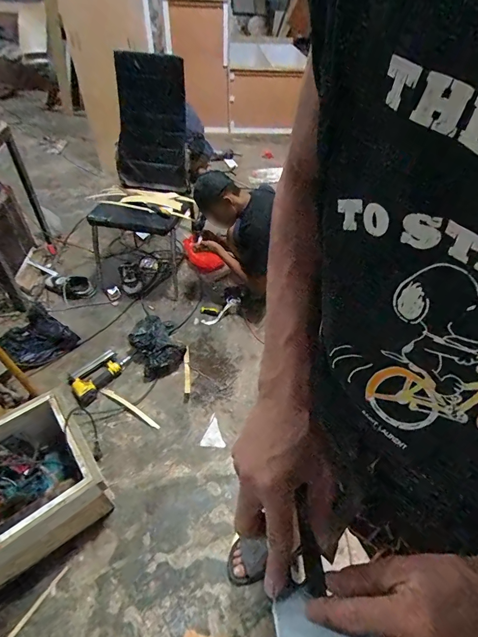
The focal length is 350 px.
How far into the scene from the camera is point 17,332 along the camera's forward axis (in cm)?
167.5

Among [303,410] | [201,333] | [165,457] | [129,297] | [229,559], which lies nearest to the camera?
[303,410]

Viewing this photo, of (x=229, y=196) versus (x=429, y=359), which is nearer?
(x=429, y=359)

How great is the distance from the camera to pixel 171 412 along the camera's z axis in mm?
1404

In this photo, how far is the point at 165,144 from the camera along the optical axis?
1662 mm

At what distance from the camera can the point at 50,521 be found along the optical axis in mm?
923

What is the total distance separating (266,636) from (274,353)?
0.99 m

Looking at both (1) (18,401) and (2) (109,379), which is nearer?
(1) (18,401)

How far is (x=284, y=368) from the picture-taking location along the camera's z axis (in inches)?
13.25

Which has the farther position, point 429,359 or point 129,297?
point 129,297

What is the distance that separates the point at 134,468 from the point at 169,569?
34.7cm

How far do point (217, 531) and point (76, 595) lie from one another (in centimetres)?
42.0

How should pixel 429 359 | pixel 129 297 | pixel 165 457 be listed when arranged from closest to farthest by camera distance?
pixel 429 359 → pixel 165 457 → pixel 129 297

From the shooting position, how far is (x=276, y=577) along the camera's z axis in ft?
0.93

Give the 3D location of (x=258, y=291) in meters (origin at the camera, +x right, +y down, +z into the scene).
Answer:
(0.105, -0.144, 1.849)

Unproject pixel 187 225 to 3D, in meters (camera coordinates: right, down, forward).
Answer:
(-0.318, -0.575, 2.143)

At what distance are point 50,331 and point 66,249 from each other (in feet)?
2.48

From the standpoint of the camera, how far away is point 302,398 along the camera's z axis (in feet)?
1.06

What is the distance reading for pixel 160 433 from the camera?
4.391 feet

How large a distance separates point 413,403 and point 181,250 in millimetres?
1977

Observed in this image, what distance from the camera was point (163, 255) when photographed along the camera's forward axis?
2175 mm

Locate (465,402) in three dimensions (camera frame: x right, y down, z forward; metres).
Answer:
(0.150, 0.055, 0.231)

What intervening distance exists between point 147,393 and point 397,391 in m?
1.33
